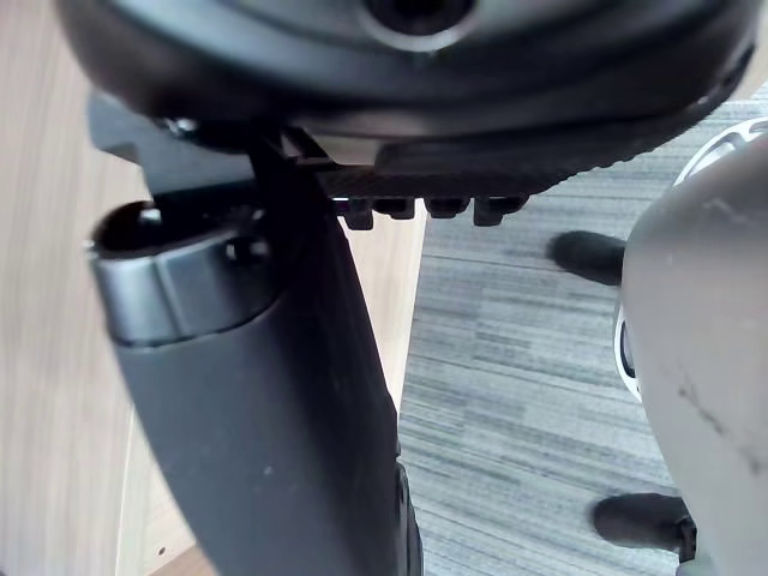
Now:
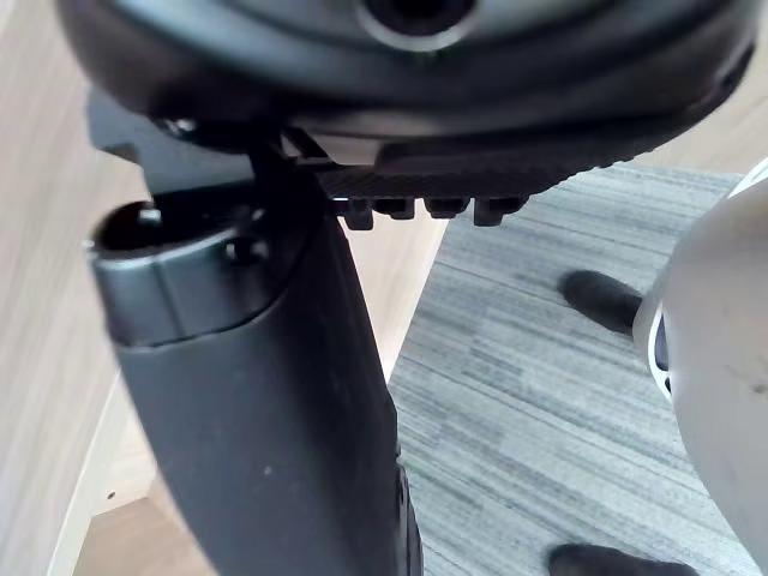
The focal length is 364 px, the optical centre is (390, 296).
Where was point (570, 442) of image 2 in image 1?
[590, 401]
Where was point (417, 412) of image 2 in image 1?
[437, 405]
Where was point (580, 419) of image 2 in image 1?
[595, 377]
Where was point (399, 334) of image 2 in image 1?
[402, 334]
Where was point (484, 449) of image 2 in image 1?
[509, 426]
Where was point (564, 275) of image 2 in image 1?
[551, 241]
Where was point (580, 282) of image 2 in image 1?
[567, 245]
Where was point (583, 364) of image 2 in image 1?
[587, 324]
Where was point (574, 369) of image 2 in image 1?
[579, 330]
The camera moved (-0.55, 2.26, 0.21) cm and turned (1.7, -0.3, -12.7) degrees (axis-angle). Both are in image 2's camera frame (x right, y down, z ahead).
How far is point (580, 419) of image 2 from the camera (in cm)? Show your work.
In image 1: (595, 377)
Lens distortion: small
With the camera's turn undone = (595, 377) rotated by (-1.7, 0.3, 12.7) degrees = (575, 433)
Shift in y = 433 - 419 = 14 px
Pixels from centre = 433 - 296 = 137 px
Depth = (focal length * move down - pixels from centre * move ahead) / shift = (364 * 2.26 - 137 * 0.21) / 14 = (822.64 - 28.77) / 14 = 793.87 / 14 = 56.7 cm
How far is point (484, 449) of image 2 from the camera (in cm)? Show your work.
In image 1: (509, 426)
Lens distortion: small
With the camera's turn undone = (509, 426) rotated by (-1.7, 0.3, 12.7) degrees = (479, 462)
Shift in y = 462 - 449 = 13 px
Pixels from centre = 462 - 296 = 166 px
Depth = (focal length * move down - pixels from centre * move ahead) / shift = (364 * 2.26 - 166 * 0.21) / 13 = (822.64 - 34.86) / 13 = 787.78 / 13 = 60.6 cm
